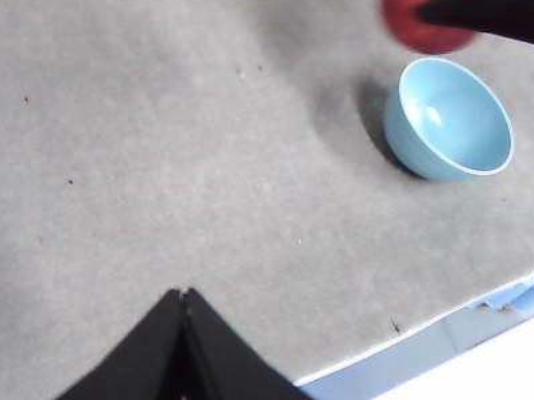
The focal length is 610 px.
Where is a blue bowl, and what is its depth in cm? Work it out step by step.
Pixel: (448, 129)
Endpoints: (383, 119), (509, 119)
Apparent span = 509 − 383 = 126 px
Physical span ≈ 11.6 cm
Distance from the camera = focal length × physical span / apparent span = 610 × 11.6 / 126 = 56.2 cm
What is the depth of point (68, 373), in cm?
37.3
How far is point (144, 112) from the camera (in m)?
0.48
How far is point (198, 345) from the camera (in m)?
0.10
